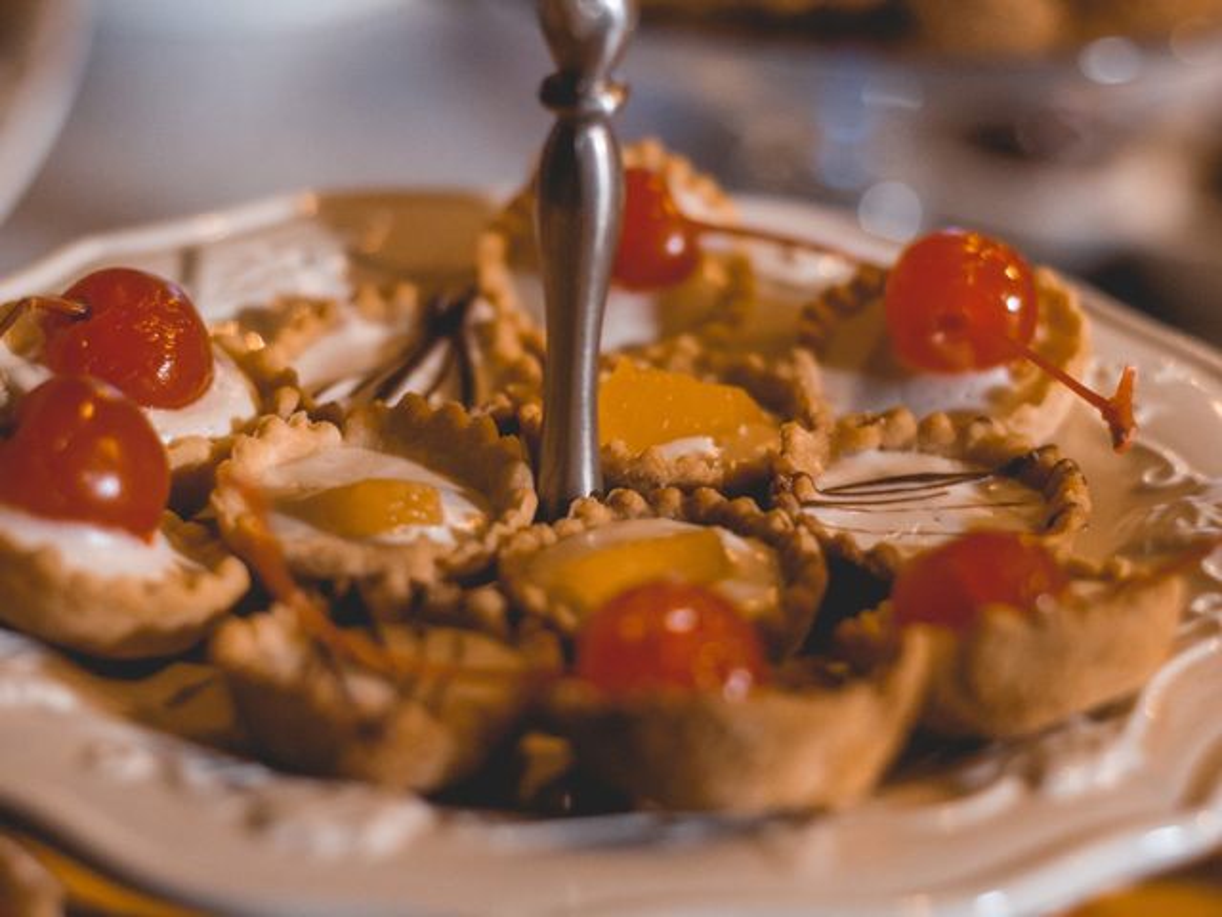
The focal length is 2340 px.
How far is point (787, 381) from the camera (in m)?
0.386
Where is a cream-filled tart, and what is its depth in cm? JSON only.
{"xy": [751, 736], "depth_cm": 28.9}
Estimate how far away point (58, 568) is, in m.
0.316
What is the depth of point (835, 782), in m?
0.298
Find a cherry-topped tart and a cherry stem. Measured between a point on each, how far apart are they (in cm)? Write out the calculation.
Cherry-topped tart: pixel (1028, 631), depth: about 30.2 cm
Cherry stem: pixel (768, 237), depth: about 41.3 cm
Gap across the image: about 6.6 cm
Depth gap = 41.3 - 30.2 = 11.1 cm
Total distance = sqrt(gap across the image^2 + depth gap^2) = sqrt(6.6^2 + 11.1^2) = 12.9 cm
